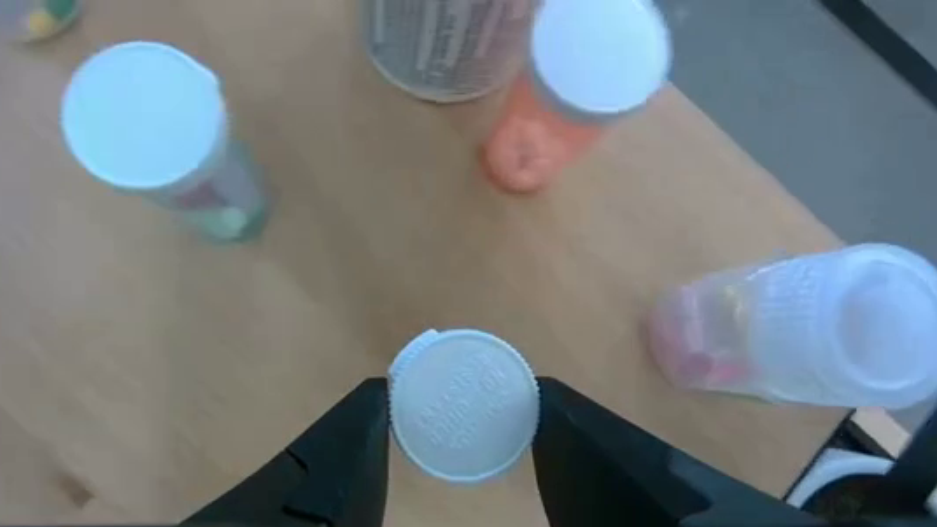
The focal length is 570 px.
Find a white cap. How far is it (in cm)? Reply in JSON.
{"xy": [463, 377], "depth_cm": 10.1}
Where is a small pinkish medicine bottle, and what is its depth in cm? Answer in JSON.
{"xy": [594, 72], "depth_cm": 10.5}
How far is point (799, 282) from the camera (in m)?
0.114
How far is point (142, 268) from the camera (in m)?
0.155
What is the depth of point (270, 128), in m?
0.160
